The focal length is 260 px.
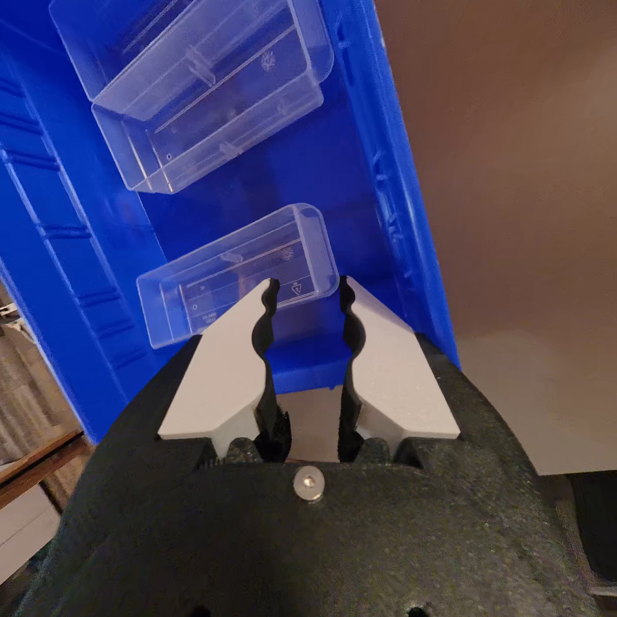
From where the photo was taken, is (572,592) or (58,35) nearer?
(572,592)

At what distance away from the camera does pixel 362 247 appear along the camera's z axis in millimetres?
179

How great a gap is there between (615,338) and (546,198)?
0.304ft

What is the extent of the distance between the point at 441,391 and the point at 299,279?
0.116 m

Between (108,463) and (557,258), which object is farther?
(557,258)

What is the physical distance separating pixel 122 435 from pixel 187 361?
2.5 centimetres

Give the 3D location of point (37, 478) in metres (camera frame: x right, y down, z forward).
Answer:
(-1.818, 1.138, 1.738)

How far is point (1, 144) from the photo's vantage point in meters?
0.147

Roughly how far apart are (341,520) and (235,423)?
0.107 ft

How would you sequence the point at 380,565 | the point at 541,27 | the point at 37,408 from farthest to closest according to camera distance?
1. the point at 37,408
2. the point at 541,27
3. the point at 380,565

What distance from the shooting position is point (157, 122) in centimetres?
19.3

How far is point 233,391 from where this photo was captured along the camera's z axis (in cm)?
7.3

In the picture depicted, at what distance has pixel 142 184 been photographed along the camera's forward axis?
7.07 inches

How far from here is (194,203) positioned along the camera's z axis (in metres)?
0.207

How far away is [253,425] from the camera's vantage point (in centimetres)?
7.1

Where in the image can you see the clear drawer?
(233, 273)

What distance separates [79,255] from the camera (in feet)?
0.557

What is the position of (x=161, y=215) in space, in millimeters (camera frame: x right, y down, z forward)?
(-123, -78, 217)
